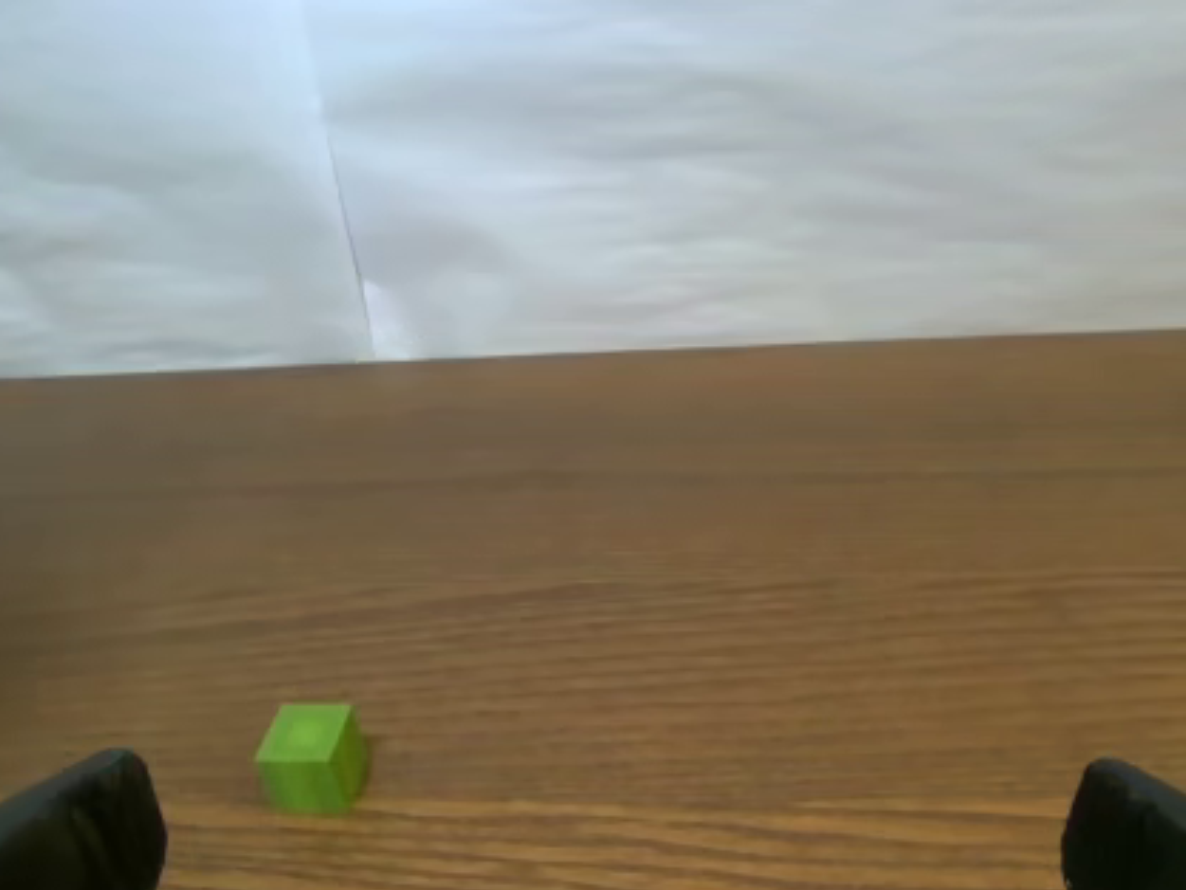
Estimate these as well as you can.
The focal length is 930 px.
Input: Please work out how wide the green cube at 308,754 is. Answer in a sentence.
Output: A gripper closing on the green cube at 308,754 needs an opening of about 3.7 cm.
